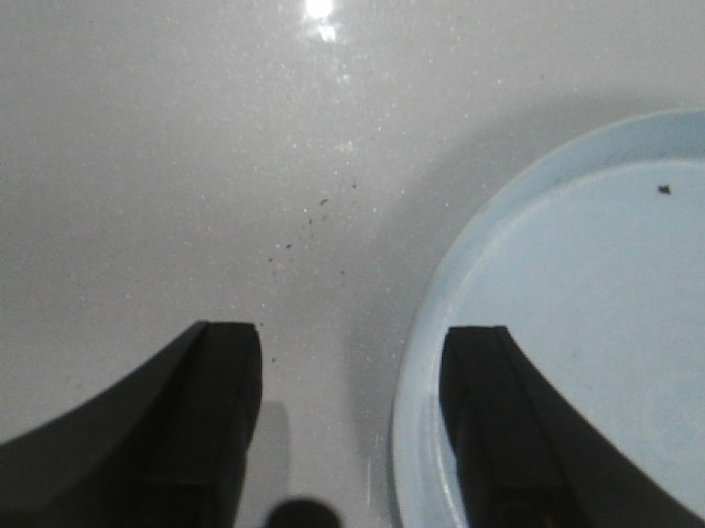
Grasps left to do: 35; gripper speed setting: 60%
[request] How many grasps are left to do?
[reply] There are 35 grasps left to do.
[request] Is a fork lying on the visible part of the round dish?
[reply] No, there's no fork.
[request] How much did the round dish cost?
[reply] Can't tell from the photo.
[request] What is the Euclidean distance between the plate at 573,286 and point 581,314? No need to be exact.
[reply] About 1 cm, straight-line.
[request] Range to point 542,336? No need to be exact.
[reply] About 17 cm from the camera.
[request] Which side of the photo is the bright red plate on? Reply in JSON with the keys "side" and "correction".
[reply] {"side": "right", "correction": "The plate is pale blue, not bright red."}
